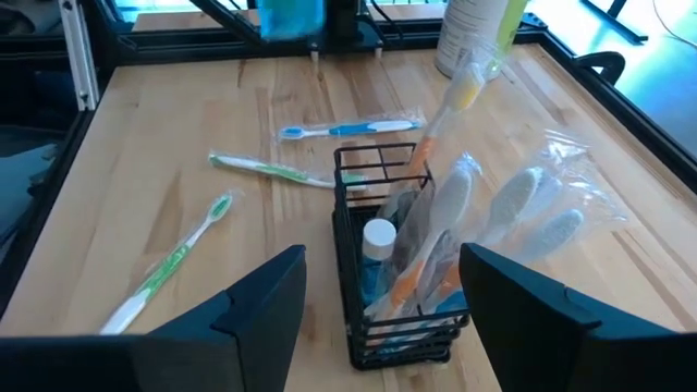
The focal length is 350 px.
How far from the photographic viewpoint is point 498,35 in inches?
19.43

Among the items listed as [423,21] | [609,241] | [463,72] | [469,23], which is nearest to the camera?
[463,72]

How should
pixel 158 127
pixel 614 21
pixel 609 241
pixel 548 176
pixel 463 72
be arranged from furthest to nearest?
pixel 614 21, pixel 158 127, pixel 609 241, pixel 463 72, pixel 548 176

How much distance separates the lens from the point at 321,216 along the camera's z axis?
374 mm

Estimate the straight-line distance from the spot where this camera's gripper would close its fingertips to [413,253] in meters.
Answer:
0.096

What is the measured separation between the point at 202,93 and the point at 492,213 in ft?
1.533

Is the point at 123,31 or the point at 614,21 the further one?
the point at 614,21

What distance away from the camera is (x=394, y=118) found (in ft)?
1.600

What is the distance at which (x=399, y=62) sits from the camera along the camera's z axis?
0.583 m

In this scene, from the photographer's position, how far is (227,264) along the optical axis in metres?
0.334

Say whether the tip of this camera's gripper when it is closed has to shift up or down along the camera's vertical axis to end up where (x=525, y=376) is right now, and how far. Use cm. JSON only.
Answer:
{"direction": "down", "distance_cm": 1.9}

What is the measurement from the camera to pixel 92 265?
32.6 centimetres

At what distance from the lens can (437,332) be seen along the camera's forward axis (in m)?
0.247

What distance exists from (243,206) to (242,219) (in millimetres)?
17

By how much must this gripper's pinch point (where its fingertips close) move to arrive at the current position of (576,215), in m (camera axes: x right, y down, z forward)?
(0.091, -0.010, 0.052)

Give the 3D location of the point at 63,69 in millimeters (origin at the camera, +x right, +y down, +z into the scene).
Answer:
(-443, -192, 531)

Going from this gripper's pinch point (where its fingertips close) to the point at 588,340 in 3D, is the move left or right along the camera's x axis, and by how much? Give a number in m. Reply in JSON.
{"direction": "right", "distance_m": 0.027}

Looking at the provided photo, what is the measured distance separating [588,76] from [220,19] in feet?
1.892

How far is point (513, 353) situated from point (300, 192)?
13.11 inches

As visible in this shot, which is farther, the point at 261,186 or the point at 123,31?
the point at 123,31

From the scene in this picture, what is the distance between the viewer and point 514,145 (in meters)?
0.464

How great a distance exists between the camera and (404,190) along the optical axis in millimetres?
285

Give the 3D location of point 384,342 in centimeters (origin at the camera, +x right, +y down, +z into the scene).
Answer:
(2.0, 10.0, 24.0)

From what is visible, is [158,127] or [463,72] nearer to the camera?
[463,72]

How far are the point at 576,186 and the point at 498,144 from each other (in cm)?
31.8

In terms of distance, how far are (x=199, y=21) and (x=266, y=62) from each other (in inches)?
6.98

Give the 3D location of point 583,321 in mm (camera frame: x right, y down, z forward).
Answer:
(39, 22, 60)
